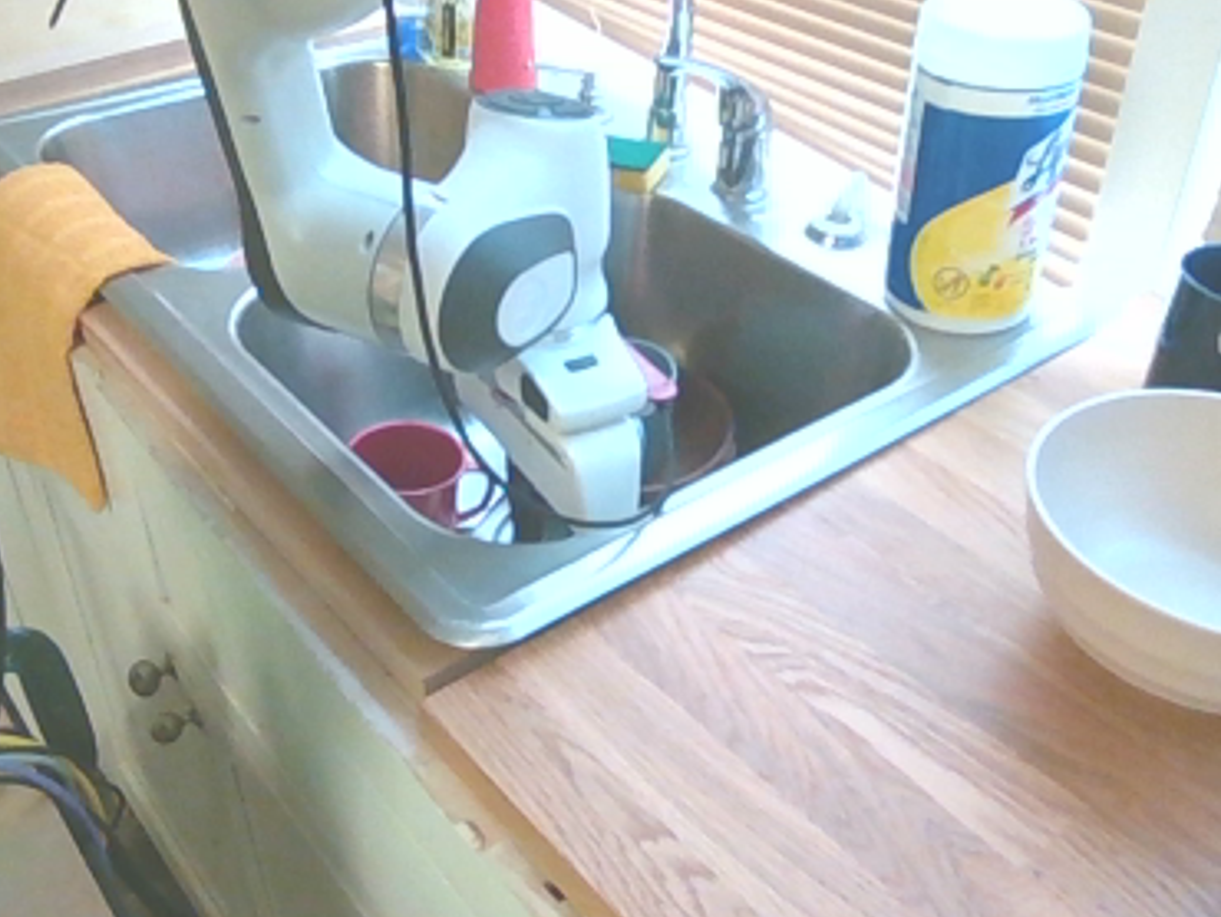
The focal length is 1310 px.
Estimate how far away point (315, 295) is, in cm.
71.0
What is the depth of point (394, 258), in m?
0.675
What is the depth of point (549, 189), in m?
0.710
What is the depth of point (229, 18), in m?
0.572
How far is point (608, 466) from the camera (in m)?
0.778
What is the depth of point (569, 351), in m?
0.781
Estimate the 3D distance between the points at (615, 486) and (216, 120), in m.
0.306
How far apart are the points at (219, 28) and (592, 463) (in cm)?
32.0
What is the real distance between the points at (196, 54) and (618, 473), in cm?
33.0
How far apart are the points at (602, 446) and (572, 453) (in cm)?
1.9
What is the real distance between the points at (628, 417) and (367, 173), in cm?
20.9
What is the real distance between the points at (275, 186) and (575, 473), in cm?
23.5
